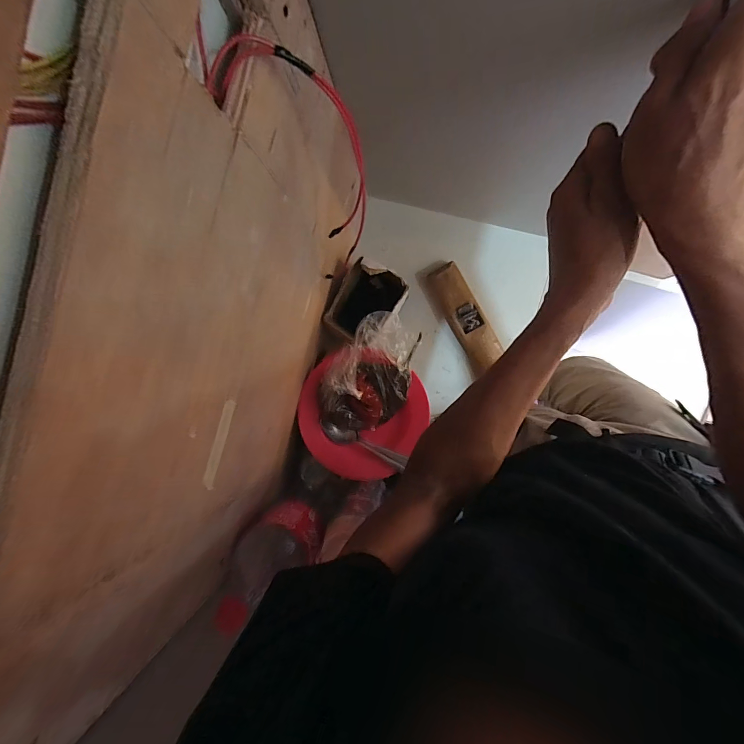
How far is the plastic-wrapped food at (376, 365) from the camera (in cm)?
57.2
